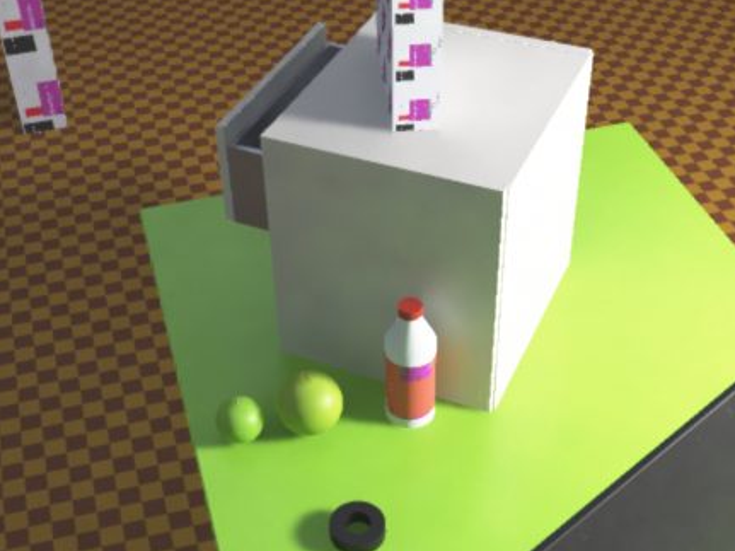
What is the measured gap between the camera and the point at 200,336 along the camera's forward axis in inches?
65.06

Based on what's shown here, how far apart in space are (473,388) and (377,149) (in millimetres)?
343

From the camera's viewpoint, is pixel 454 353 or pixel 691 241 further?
pixel 691 241

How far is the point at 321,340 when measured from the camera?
1.578 metres

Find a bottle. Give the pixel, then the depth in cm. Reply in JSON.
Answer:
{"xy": [410, 367], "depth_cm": 144.0}

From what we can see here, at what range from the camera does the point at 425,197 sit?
1.357 metres

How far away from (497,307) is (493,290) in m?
0.027

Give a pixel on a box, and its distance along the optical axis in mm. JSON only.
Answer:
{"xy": [410, 7], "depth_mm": 1308}

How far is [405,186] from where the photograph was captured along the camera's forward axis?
53.58 inches

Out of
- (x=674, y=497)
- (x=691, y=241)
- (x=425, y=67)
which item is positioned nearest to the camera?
(x=674, y=497)

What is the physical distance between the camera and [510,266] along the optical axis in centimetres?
141.2

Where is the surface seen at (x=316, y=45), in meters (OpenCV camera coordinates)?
(-0.071, -0.321, 1.655)

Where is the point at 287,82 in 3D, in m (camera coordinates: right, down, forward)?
(-0.108, -0.260, 1.596)

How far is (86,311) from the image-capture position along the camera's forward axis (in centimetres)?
278.1

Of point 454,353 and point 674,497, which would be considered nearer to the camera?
point 674,497

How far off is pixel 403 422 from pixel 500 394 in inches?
5.45

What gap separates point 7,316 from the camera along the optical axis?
109.17 inches

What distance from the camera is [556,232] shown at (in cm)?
162.3

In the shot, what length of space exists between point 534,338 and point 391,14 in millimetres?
531
